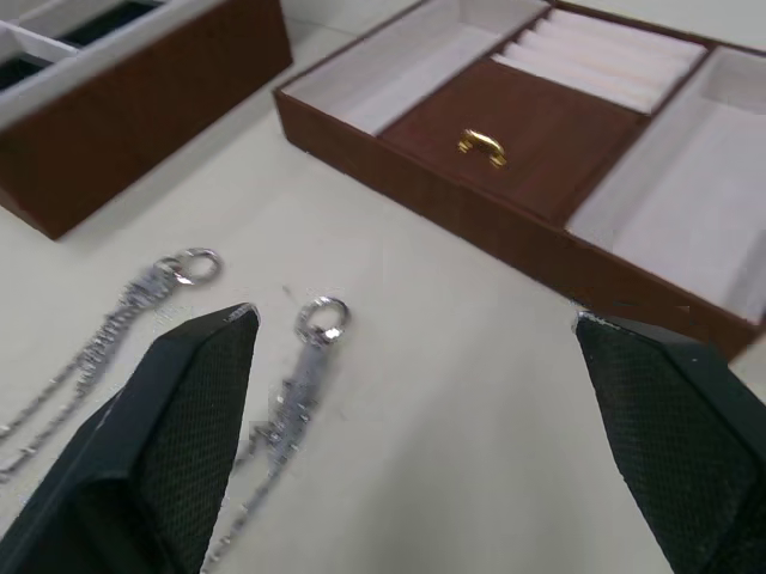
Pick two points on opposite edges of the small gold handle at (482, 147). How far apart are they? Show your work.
True size ~ 1.9 cm
Edges: (461, 138), (504, 156)
Size in the image = sqrt((504 - 461)**2 + (156 - 138)**2) = 47 px
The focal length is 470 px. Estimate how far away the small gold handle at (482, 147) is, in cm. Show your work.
Depth = focal length * true size / size in the image = 470 * 1.9 / 47 = 19.0 cm
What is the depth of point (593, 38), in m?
0.238
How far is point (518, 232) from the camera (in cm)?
16.8
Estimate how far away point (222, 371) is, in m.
0.080
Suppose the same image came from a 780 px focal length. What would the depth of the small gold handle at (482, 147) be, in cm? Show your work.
Depth = focal length * true size / size in the image = 780 * 1.9 / 47 = 31.5 cm
